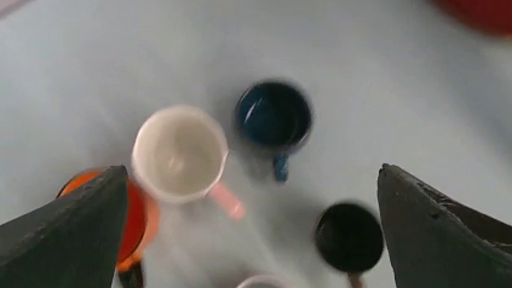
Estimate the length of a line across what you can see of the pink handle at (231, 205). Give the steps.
True size ~ 3.9 cm
Opposite edges: (213, 187), (243, 217)
Size in the image = sqrt((243 - 213)**2 + (217 - 187)**2) = 42 px
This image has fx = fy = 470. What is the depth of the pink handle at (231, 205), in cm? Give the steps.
Distance = focal length * true size / size in the image = 470 * 3.9 / 42 = 43.6 cm
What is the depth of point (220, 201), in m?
0.42
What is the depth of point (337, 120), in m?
0.54
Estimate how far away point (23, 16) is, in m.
0.56
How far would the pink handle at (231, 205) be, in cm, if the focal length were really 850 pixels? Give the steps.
Distance = focal length * true size / size in the image = 850 * 3.9 / 42 = 78.9 cm
